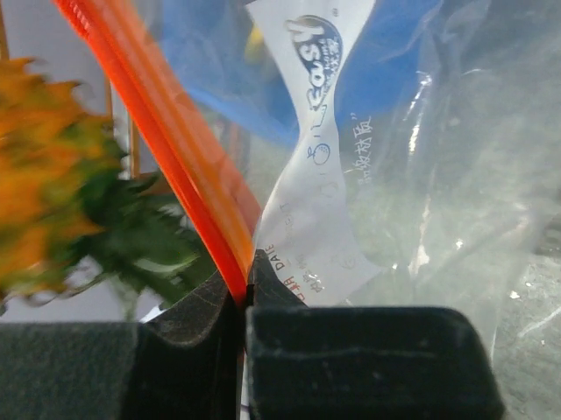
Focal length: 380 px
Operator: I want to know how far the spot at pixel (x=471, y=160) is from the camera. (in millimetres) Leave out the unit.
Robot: 307
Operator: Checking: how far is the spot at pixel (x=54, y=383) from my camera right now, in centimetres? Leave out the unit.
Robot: 3.1
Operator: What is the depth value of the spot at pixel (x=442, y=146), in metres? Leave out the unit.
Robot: 0.324
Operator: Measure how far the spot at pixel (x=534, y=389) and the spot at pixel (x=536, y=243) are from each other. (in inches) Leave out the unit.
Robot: 4.5
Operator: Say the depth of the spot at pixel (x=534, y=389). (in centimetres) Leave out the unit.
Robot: 29.7
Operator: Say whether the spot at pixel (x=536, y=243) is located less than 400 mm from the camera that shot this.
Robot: Yes
